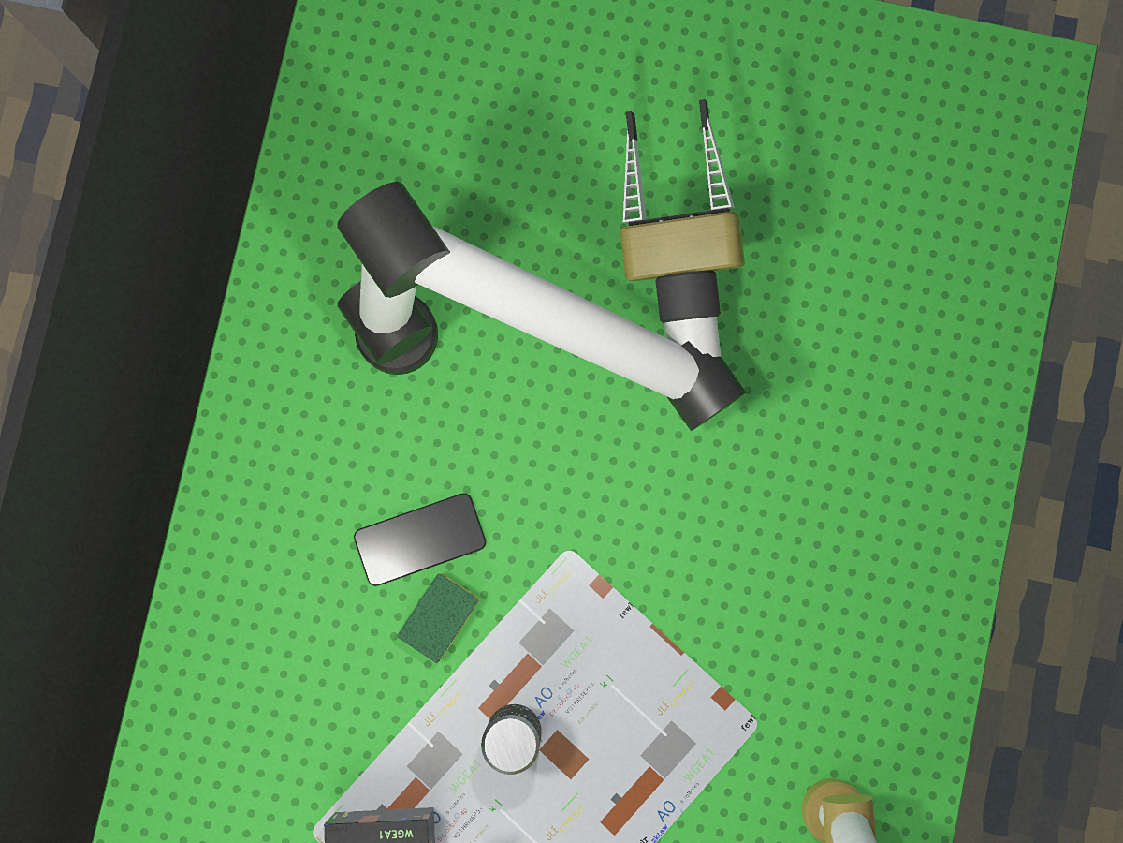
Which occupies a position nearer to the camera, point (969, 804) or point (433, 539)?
point (433, 539)

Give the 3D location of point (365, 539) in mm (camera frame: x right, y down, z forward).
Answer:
(-240, 145, 1656)

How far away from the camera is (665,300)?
149.5cm

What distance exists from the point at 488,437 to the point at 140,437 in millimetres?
488

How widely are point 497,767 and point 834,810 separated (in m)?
0.38

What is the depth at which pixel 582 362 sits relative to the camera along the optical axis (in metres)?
1.69

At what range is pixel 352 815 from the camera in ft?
5.26

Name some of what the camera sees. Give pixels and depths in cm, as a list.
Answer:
- phone (419, 539): 165.5 cm
- can (512, 739): 151.8 cm

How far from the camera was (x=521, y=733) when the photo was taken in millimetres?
1518

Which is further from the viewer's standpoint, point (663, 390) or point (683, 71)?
point (683, 71)

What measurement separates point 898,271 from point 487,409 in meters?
0.54

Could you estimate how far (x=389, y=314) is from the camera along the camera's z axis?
4.755ft

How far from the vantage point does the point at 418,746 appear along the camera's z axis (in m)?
1.64

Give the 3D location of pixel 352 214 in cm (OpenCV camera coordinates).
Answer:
(-19.8, -19.5, 127.9)

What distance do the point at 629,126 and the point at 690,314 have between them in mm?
222

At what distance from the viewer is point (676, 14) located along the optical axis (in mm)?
1730

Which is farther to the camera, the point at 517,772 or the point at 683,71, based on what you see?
the point at 683,71

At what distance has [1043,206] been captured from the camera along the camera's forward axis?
67.07 inches
